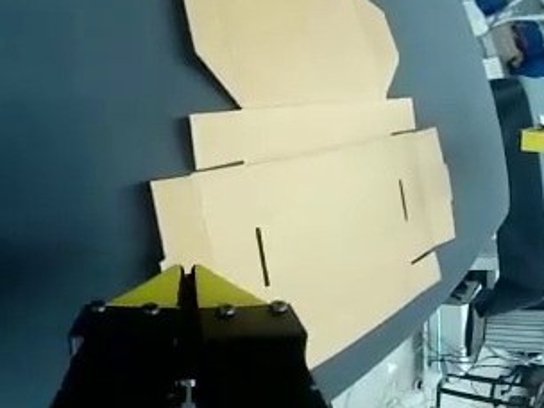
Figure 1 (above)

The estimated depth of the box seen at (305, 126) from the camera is 31 centimetres.
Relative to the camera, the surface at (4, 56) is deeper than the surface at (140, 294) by 7 centimetres.
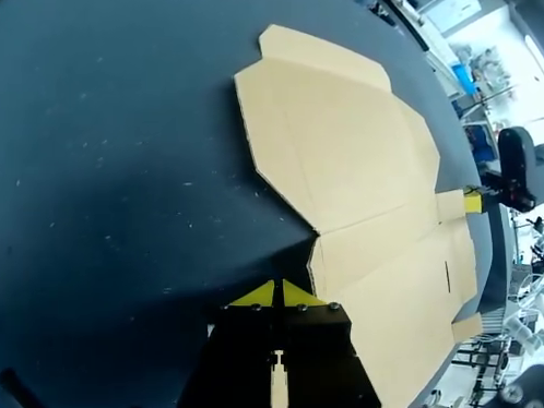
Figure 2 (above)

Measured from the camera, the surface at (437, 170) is 24 centimetres away.
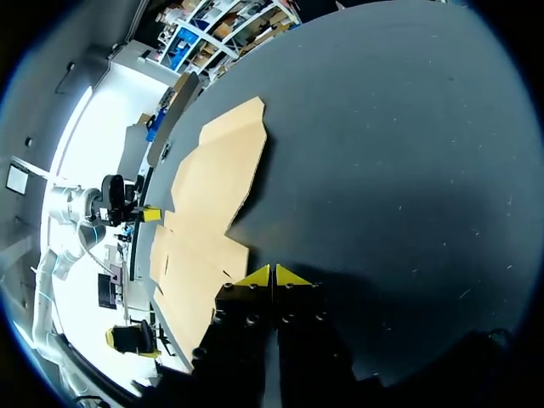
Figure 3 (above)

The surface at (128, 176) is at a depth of 224 centimetres.
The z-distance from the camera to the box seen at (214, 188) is 22 centimetres.
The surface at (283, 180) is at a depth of 15 centimetres.
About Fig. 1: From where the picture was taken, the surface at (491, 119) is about 64 centimetres away.
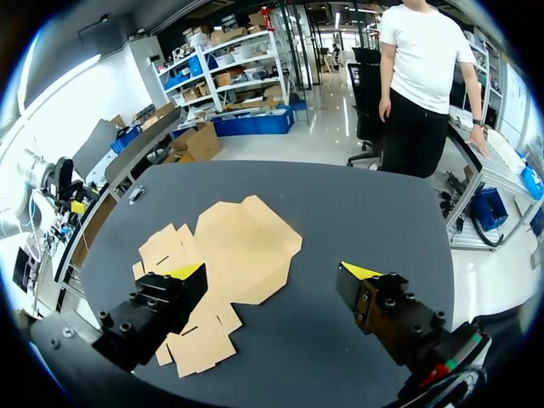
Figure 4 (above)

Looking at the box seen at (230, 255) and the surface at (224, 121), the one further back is the surface at (224, 121).
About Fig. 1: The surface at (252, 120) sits 27 centimetres from the camera.
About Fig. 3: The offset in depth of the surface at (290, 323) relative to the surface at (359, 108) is -6 centimetres.
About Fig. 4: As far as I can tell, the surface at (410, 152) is 77 centimetres from the camera.
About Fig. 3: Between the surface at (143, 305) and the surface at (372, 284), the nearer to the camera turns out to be the surface at (372, 284).
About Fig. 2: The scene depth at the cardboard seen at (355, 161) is 17 centimetres.
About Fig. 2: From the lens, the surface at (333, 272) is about 14 centimetres away.
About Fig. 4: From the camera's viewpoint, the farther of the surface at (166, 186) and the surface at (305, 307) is the surface at (166, 186).
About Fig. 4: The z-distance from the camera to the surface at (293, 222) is 37 centimetres.
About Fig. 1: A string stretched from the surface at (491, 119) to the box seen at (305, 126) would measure 53 centimetres.
